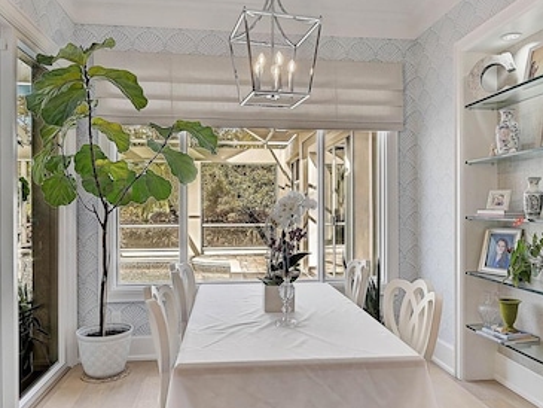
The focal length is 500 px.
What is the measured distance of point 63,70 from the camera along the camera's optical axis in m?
2.90

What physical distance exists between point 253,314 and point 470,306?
1.75 m

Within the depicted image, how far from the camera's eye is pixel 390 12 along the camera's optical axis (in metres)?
4.10

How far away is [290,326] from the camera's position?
220cm

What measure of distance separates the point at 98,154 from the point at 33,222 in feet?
1.97

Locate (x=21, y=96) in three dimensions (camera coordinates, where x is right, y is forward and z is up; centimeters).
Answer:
(-152, 309, 65)

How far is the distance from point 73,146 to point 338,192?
2.22 m

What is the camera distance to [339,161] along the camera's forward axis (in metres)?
4.46

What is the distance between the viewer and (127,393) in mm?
3185

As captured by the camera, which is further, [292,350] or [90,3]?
[90,3]

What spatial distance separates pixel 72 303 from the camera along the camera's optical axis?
148 inches

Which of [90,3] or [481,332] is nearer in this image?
[481,332]

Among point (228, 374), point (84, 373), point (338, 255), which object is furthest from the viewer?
point (338, 255)

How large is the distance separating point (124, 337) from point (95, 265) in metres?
0.69

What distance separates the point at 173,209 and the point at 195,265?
53 cm

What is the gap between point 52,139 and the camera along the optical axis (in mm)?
3200

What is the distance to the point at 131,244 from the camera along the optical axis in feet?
13.6

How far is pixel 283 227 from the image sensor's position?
2365 mm

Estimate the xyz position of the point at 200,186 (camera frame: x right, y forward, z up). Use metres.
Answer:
(-0.60, 4.24, 0.14)

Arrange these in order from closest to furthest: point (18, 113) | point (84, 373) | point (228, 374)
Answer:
point (228, 374) < point (18, 113) < point (84, 373)

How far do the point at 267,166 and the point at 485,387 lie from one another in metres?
2.39

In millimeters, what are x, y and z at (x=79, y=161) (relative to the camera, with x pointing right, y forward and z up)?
(-1173, 3090, 258)
